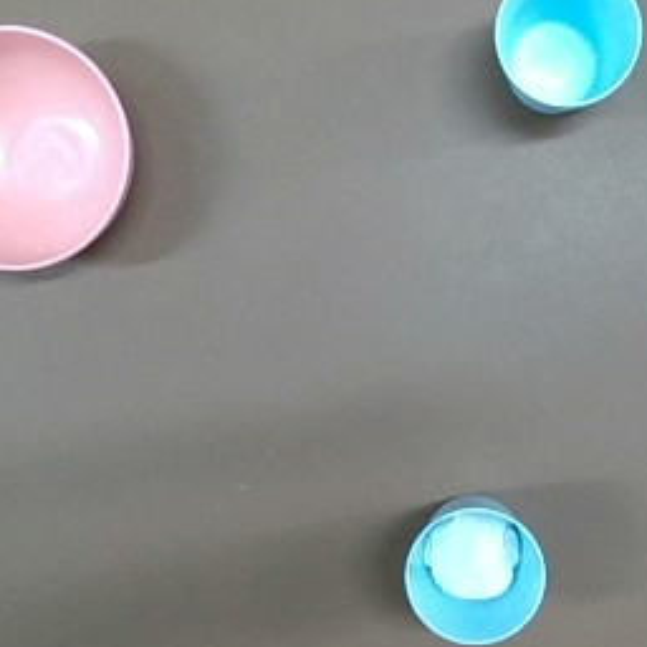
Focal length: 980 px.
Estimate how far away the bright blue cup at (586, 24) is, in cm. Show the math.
Actual span ≈ 8.3 cm
Endpoints: (501, 66), (635, 0)
Span in the image = √((635 - 501)² + (66 - 0)²) = 149 px
Depth = focal length · actual span / span in the image = 980 · 8.3 / 149 = 54.6 cm
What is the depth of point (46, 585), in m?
0.614
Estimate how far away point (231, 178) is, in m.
0.591
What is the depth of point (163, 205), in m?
0.593
